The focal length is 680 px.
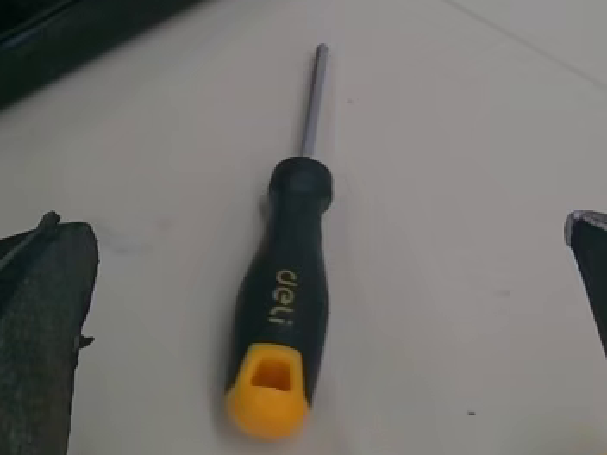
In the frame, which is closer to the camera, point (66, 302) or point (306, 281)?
point (66, 302)

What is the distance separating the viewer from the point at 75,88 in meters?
0.24

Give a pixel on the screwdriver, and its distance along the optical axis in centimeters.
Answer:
(281, 290), 17.5 centimeters

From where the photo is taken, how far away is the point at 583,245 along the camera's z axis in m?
0.10

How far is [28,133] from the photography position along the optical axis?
0.22 meters

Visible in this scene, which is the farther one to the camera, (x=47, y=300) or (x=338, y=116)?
(x=338, y=116)

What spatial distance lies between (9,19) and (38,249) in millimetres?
189

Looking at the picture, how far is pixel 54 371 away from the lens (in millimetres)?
81

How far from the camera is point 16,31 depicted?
0.21 metres

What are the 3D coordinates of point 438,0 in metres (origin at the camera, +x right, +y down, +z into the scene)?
(0.061, -0.103, 0.300)

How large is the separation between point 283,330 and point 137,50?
141 millimetres

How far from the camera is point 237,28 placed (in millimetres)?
272

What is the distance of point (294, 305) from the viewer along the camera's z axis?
0.17m

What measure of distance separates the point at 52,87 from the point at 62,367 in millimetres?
178

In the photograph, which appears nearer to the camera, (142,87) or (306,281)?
(306,281)

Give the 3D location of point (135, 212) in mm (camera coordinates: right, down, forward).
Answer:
(-53, -5, 212)

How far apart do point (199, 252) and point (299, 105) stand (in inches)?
2.91

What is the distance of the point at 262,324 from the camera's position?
16.9 centimetres
